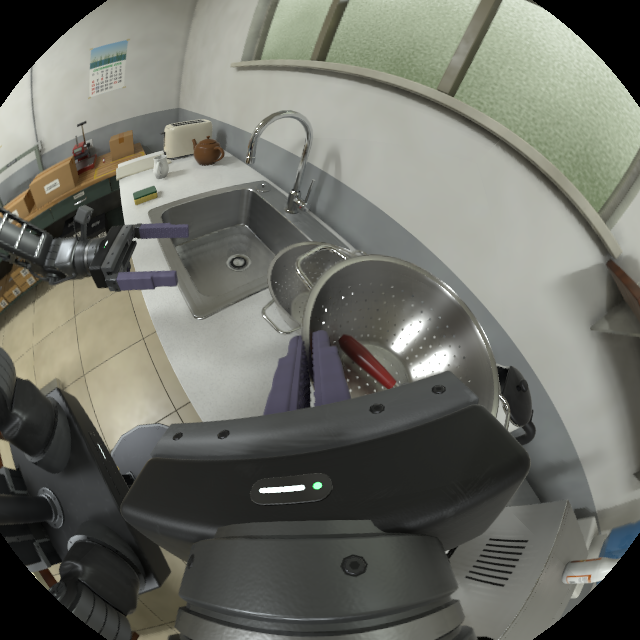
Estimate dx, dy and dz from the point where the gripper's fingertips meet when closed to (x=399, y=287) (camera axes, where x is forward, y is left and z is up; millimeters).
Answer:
(110, -113, 65)

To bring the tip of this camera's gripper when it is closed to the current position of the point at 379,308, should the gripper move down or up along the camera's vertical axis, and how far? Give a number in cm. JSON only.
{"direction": "up", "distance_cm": 3.7}

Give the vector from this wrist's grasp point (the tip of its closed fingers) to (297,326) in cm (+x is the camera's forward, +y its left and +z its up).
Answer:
(20.4, 3.1, 1.1)

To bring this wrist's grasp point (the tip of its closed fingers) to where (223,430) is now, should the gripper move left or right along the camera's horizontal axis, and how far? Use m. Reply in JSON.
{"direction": "left", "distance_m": 0.026}

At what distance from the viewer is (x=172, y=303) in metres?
0.450

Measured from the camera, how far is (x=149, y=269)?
0.476 metres

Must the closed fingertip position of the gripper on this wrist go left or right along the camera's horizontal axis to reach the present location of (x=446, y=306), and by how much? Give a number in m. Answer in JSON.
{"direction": "right", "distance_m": 0.178}

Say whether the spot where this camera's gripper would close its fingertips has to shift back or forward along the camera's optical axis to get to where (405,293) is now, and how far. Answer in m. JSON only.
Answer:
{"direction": "forward", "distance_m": 0.114}

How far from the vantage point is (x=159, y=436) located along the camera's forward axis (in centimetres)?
77.1

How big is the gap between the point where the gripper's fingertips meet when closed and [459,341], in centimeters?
21.6

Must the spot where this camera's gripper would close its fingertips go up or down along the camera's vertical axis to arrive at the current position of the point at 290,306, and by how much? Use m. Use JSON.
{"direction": "up", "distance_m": 0.051}

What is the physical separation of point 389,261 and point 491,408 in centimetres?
21.0

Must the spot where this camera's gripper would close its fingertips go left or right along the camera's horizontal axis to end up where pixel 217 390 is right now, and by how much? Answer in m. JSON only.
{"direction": "left", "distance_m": 0.183}

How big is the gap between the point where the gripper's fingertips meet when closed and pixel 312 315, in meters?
0.035

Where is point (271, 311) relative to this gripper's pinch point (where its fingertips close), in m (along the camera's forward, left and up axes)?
(0.328, 0.102, 0.041)

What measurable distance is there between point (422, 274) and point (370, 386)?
0.522 ft

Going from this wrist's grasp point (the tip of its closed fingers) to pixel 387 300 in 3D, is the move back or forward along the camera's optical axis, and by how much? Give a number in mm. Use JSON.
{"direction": "forward", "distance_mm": 122}

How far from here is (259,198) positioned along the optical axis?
0.779m

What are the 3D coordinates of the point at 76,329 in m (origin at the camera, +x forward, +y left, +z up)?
(1.028, 1.803, -0.070)

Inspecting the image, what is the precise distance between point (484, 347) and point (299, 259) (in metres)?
0.247
